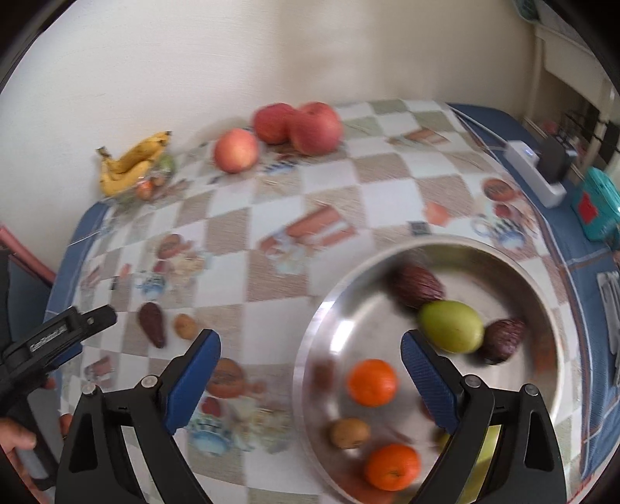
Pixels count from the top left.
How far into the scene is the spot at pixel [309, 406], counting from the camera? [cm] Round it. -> Somewhere near 15 cm.
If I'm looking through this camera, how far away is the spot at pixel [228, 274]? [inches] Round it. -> I'd say 10 in.
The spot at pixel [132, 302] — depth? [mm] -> Around 272 mm.
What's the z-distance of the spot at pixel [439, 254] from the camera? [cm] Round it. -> It's roughly 19 cm from the lens.
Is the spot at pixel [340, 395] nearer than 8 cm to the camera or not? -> no
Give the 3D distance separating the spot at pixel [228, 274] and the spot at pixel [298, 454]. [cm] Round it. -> I'd say 20 cm.
